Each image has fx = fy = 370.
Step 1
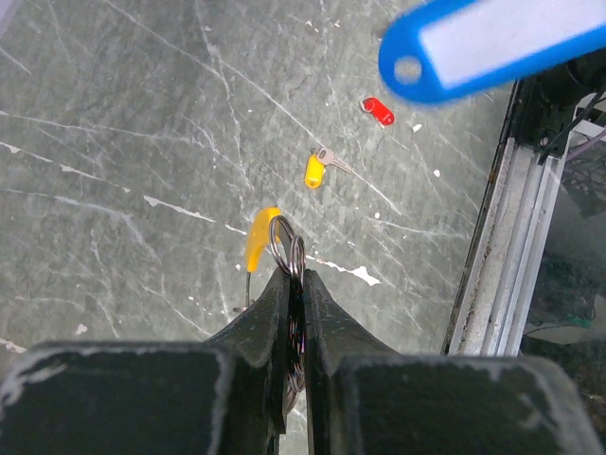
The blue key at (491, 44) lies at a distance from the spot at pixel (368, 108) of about 47.4 centimetres.
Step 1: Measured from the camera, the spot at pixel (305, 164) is 50.6 centimetres away.
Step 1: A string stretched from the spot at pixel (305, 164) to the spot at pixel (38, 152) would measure 35.4 centimetres.
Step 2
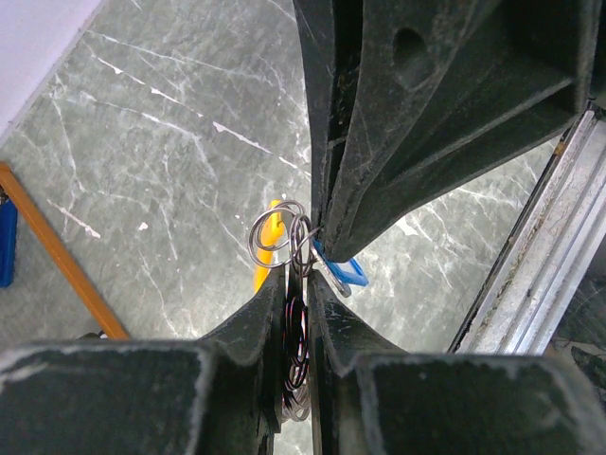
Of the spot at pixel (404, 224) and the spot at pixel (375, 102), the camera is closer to the spot at pixel (375, 102).
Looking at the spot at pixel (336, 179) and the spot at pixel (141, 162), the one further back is the spot at pixel (141, 162).
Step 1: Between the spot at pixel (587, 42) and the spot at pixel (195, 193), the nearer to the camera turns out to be the spot at pixel (587, 42).
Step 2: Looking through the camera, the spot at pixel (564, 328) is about 45.4 centimetres away.
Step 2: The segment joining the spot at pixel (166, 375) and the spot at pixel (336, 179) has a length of 7.2 centimetres.
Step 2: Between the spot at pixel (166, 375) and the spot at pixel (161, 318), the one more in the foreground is the spot at pixel (166, 375).
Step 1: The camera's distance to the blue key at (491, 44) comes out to 7.4 centimetres.
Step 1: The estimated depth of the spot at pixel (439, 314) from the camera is 48.5 centimetres.
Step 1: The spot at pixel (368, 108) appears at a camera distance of 52.4 centimetres.
